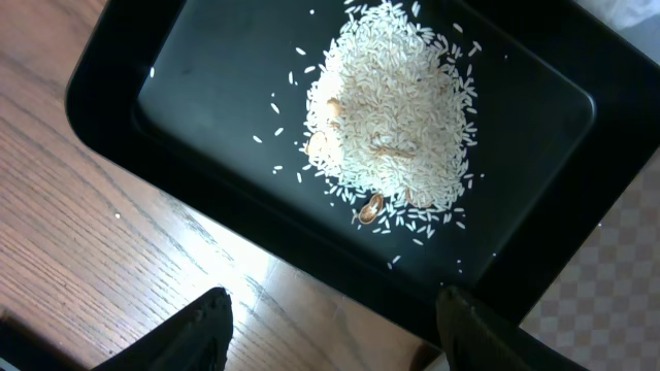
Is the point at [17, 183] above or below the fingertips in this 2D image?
above
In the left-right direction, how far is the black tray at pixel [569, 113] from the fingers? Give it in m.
right by 0.148 m
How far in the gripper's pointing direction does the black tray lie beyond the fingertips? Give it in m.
0.136 m
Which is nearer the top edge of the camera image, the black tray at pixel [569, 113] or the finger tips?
the black tray at pixel [569, 113]
